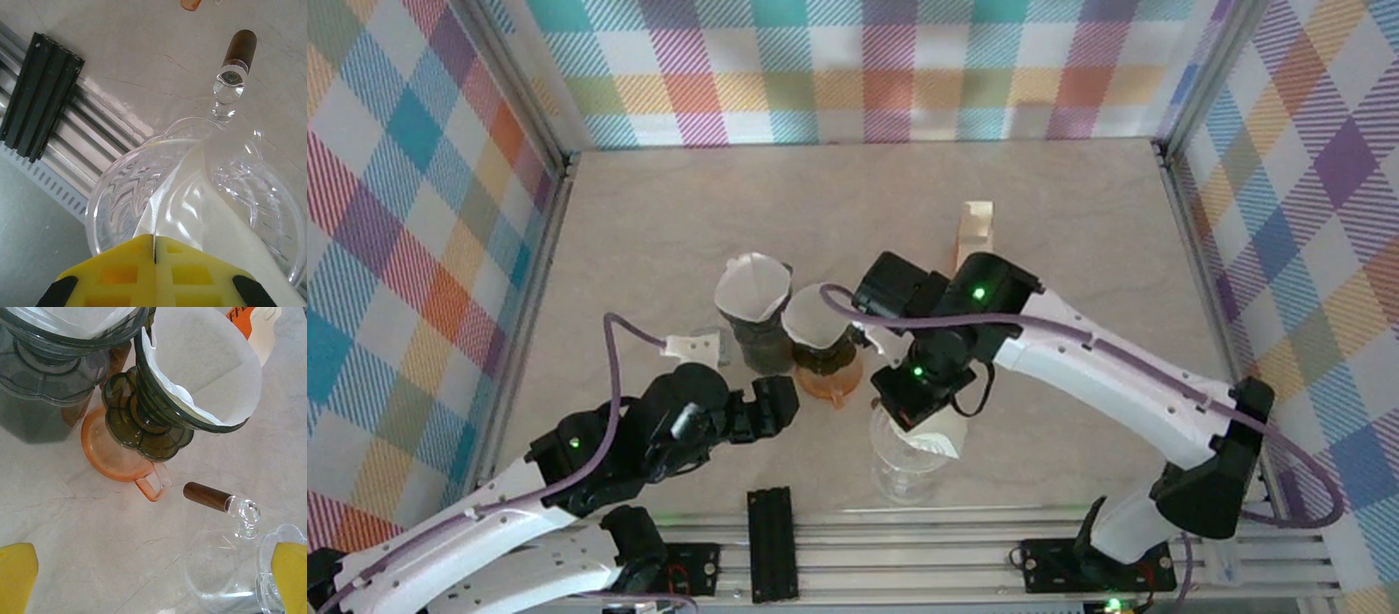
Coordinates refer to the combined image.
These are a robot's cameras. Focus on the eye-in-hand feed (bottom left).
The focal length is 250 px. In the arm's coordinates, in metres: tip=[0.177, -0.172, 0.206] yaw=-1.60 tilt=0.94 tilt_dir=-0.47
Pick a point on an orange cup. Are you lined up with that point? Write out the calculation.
Orange cup: pixel (111, 457)
Going straight down, the gripper lands at: (57, 556)
Offset right in the image: about 0.049 m
Offset up in the image: about 0.112 m
Image right, in the arm's axes = (cos(yaw), sin(yaw)) = (cos(-1.60), sin(-1.60)) = (-0.029, -1.000)
Image up, in the arm's axes = (-sin(yaw), cos(yaw)) = (1.000, -0.029)
Move = offset right * image right + offset up * image up = 0.049 * (-0.029, -1.000) + 0.112 * (1.000, -0.029) = (0.111, -0.052) m
New position = tip + move = (0.177, -0.172) + (0.111, -0.052) = (0.288, -0.224) m
Length of the move = sqrt(0.111^2 + (-0.052)^2) = 0.123 m
Lined up (within 0.02 m)? 0.123 >= 0.02, so no
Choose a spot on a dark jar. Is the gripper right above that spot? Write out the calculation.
Dark jar: pixel (28, 403)
Going straight down, the gripper lands at: (57, 556)
Offset right in the image: about -0.050 m
Offset up in the image: about 0.109 m
Image right, in the arm's axes = (cos(yaw), sin(yaw)) = (cos(-1.60), sin(-1.60)) = (-0.029, -1.000)
Image up, in the arm's axes = (-sin(yaw), cos(yaw)) = (1.000, -0.029)
Move = offset right * image right + offset up * image up = -0.050 * (-0.029, -1.000) + 0.109 * (1.000, -0.029) = (0.110, 0.047) m
New position = tip + move = (0.177, -0.172) + (0.110, 0.047) = (0.287, -0.125) m
Length of the move = sqrt(0.110^2 + 0.047^2) = 0.120 m
Lined up (within 0.02 m)? 0.120 >= 0.02, so no
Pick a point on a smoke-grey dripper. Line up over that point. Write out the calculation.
Smoke-grey dripper: pixel (47, 378)
Going straight down, the gripper lands at: (57, 556)
Offset right in the image: about -0.041 m
Offset up in the image: about 0.126 m
Image right, in the arm's axes = (cos(yaw), sin(yaw)) = (cos(-1.60), sin(-1.60)) = (-0.029, -1.000)
Image up, in the arm's axes = (-sin(yaw), cos(yaw)) = (1.000, -0.029)
Move = offset right * image right + offset up * image up = -0.041 * (-0.029, -1.000) + 0.126 * (1.000, -0.029) = (0.127, 0.037) m
New position = tip + move = (0.177, -0.172) + (0.127, 0.037) = (0.304, -0.135) m
Length of the move = sqrt(0.127^2 + 0.037^2) = 0.132 m
Lined up before moving (within 0.02 m)? 0.132 >= 0.02, so no
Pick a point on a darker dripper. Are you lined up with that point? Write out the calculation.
Darker dripper: pixel (41, 368)
Going straight down, the gripper lands at: (57, 556)
Offset right in the image: about -0.047 m
Offset up in the image: about 0.134 m
Image right, in the arm's axes = (cos(yaw), sin(yaw)) = (cos(-1.60), sin(-1.60)) = (-0.029, -1.000)
Image up, in the arm's axes = (-sin(yaw), cos(yaw)) = (1.000, -0.029)
Move = offset right * image right + offset up * image up = -0.047 * (-0.029, -1.000) + 0.134 * (1.000, -0.029) = (0.135, 0.043) m
New position = tip + move = (0.177, -0.172) + (0.135, 0.043) = (0.312, -0.129) m
Length of the move = sqrt(0.135^2 + 0.043^2) = 0.142 m
Lined up (within 0.02 m)? 0.142 >= 0.02, so no
